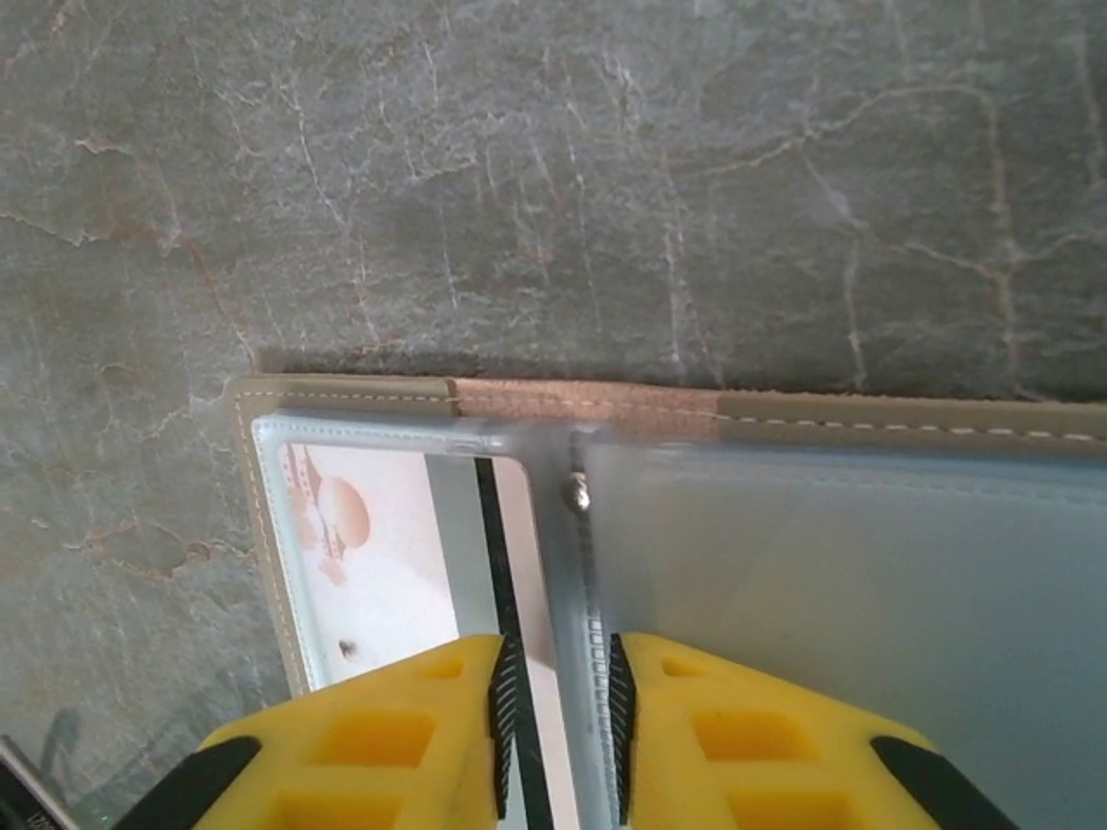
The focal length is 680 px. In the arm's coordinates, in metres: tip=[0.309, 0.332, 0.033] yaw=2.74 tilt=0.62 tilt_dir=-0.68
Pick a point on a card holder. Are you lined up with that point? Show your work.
Card holder: pixel (896, 557)
Going straight down, the gripper lands at: (572, 654)
Gap right in the picture ~ 0.038 m
Gap up in the picture ~ 0.024 m
Picture right, in the arm's axes = (cos(yaw), sin(yaw)) = (cos(2.74), sin(2.74)) = (-0.920, 0.391)
Picture up, in the arm's axes = (-sin(yaw), cos(yaw)) = (-0.391, -0.920)
Move = gap right * picture right + gap up * picture up = 0.038 * (-0.920, 0.391) + 0.024 * (-0.391, -0.920) = (-0.044, -0.007) m
Goal = tip + move = (0.309, 0.332) + (-0.044, -0.007) = (0.265, 0.325) m
Length of the move = sqrt((-0.044)**2 + (-0.007)**2) = 0.045 m
Lined up (within 0.02 m)? 0.045 >= 0.02, so no
